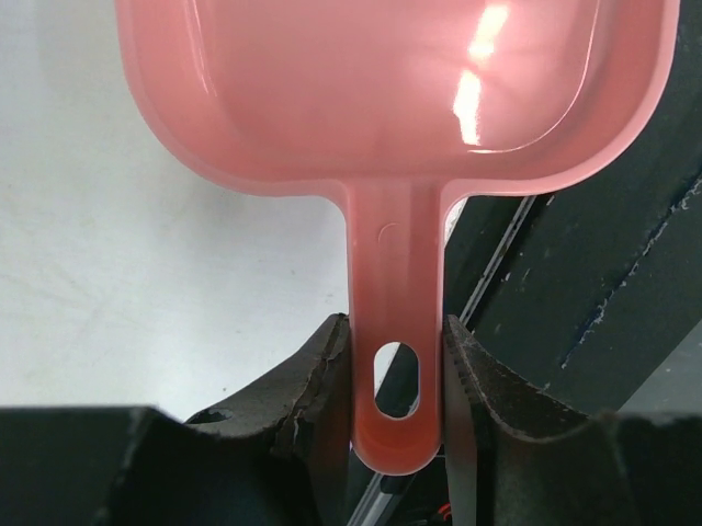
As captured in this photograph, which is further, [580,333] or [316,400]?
[580,333]

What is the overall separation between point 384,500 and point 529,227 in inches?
9.54

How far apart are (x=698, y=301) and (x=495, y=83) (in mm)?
199

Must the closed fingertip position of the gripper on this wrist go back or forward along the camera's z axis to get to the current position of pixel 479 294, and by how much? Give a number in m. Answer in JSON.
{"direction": "forward", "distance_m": 0.093}

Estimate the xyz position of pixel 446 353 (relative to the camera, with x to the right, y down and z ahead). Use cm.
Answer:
(2.2, 2.1, 10.9)

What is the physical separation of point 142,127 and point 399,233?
0.378 feet

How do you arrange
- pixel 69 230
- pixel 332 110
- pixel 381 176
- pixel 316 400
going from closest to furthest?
pixel 316 400, pixel 381 176, pixel 332 110, pixel 69 230

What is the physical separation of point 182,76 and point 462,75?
0.08 metres

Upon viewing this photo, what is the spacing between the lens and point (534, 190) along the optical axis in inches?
4.57

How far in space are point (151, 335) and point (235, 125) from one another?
0.442 ft

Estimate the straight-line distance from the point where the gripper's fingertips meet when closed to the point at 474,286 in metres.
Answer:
0.10

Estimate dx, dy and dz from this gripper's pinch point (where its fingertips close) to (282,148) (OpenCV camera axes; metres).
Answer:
(-0.036, -0.056, 0.006)

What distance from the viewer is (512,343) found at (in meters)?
0.26

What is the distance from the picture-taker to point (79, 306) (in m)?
0.23

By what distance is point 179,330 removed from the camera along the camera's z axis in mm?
242

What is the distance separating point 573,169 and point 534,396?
64mm

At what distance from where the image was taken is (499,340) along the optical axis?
0.847 ft

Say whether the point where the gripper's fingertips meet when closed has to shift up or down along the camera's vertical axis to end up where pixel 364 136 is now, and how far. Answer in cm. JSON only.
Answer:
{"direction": "up", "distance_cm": 5.9}

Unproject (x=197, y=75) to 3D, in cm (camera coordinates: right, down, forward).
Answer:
(-4.5, -5.6, 14.8)

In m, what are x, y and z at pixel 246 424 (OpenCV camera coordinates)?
(-0.014, 0.023, 0.068)

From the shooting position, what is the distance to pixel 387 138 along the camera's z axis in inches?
5.79

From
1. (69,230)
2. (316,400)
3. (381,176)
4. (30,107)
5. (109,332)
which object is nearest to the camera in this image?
(316,400)

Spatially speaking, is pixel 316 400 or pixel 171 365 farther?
pixel 171 365

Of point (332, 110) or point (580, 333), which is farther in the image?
point (580, 333)

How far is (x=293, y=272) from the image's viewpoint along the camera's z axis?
0.733 feet

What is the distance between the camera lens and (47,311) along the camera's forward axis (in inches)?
9.19

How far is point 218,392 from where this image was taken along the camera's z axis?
0.888 ft
